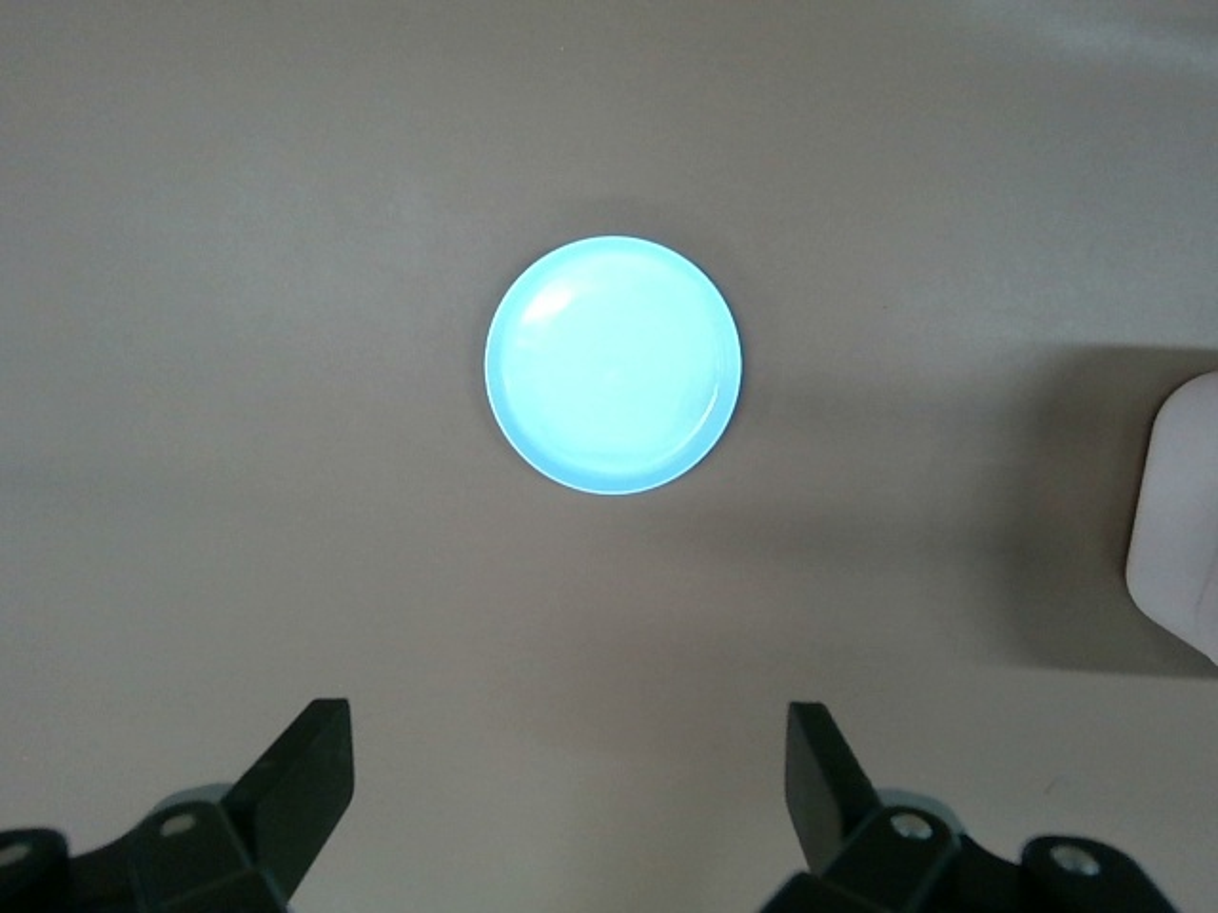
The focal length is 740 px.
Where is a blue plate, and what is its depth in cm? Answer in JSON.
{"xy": [611, 343], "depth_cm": 54.4}
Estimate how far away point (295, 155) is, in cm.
52.9
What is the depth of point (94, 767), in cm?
62.0
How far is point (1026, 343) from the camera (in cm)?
54.2
